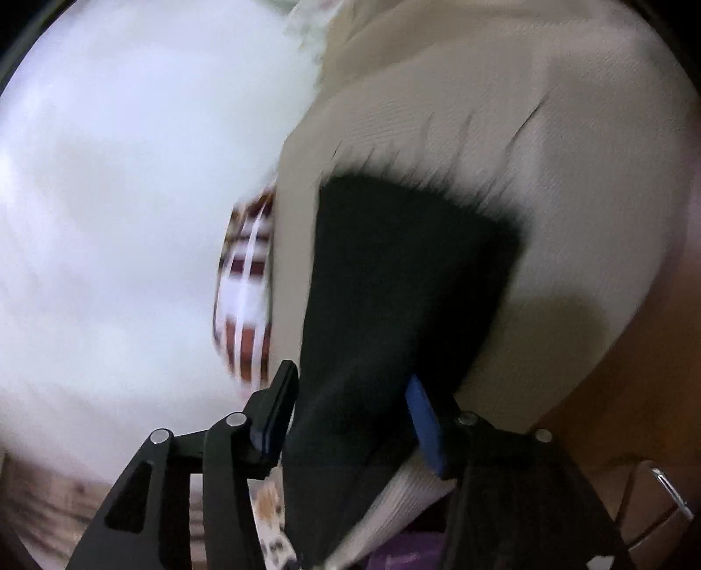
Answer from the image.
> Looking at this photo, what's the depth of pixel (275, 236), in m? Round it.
Around 0.58 m
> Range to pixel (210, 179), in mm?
Around 593 mm
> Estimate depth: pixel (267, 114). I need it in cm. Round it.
Around 57 cm
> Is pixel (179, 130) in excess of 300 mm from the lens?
Yes
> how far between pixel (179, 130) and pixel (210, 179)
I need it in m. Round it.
Around 0.17 m
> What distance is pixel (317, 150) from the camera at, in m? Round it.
Around 0.34 m
